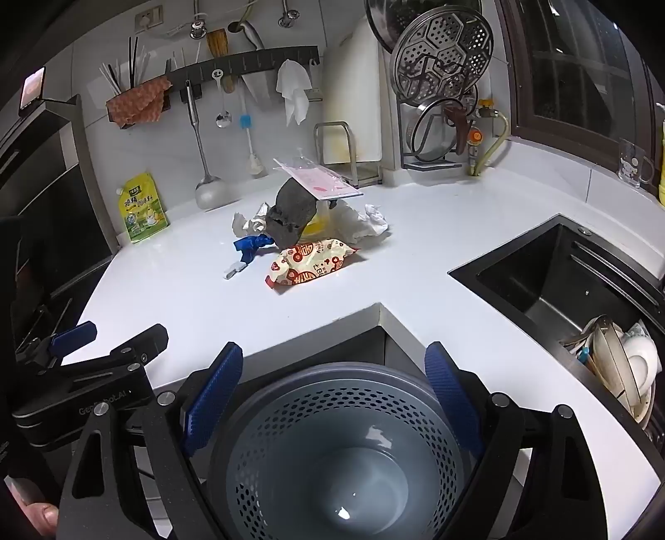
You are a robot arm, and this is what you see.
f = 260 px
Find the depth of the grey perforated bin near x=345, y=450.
39.4 cm
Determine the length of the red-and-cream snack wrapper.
10.6 cm
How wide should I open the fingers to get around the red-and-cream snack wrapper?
4.4 cm
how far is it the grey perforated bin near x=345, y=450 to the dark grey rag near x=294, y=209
41.3 cm
